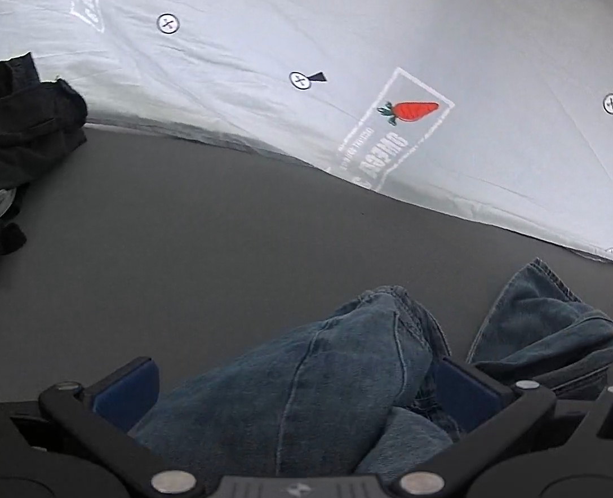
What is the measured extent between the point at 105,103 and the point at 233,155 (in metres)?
0.238

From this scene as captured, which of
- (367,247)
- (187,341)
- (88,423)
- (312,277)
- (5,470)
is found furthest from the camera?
(367,247)

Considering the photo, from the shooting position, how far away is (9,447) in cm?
5.8

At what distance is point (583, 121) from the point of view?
0.456 meters

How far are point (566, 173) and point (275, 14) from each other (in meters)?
0.453

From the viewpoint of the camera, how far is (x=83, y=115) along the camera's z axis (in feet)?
1.799

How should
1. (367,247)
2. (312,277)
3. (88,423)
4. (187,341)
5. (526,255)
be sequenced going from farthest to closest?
(526,255)
(367,247)
(312,277)
(187,341)
(88,423)

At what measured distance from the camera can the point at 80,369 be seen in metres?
0.332

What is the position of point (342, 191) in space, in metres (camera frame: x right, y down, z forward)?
(0.053, -0.086, 0.623)

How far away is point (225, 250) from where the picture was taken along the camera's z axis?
1.584 ft

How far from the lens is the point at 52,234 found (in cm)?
43.6

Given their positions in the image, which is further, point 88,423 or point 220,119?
point 220,119

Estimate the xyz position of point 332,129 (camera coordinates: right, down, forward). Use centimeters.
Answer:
(3.6, -16.7, 57.1)

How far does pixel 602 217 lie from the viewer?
57.1 cm

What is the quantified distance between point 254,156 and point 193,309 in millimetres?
308

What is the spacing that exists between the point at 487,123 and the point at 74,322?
0.534m

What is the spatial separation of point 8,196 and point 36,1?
33.6 cm

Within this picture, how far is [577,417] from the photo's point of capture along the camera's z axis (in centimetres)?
7.8

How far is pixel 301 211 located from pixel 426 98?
8.76 inches

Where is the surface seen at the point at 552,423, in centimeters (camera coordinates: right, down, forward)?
(5.8, 4.0, 8.1)

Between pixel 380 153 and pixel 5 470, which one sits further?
pixel 380 153

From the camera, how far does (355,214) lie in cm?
59.0

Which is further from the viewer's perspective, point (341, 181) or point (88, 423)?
point (341, 181)
